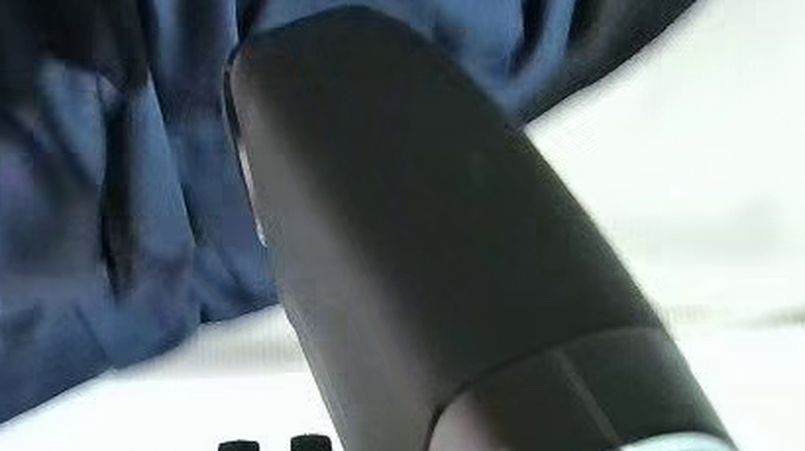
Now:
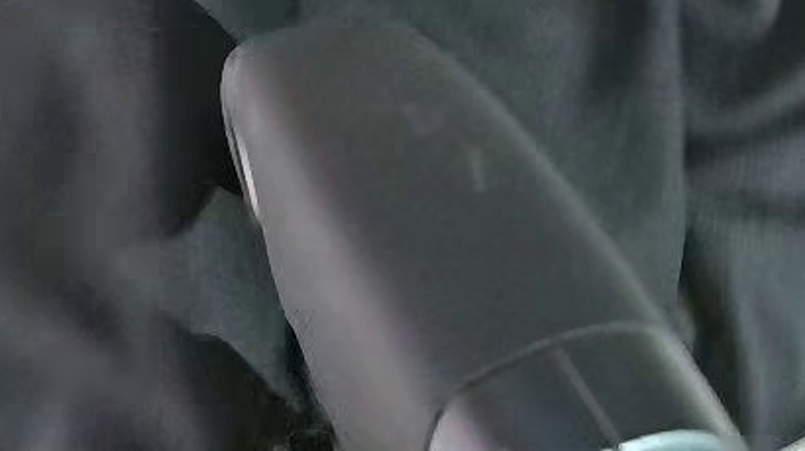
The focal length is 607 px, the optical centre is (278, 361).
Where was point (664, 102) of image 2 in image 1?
out of view
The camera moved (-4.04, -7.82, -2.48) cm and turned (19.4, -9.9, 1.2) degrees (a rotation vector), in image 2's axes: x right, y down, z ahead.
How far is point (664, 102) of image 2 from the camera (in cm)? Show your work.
Match in image 1: out of view, so can't triangulate
Estimated depth ≈ 12.0 cm
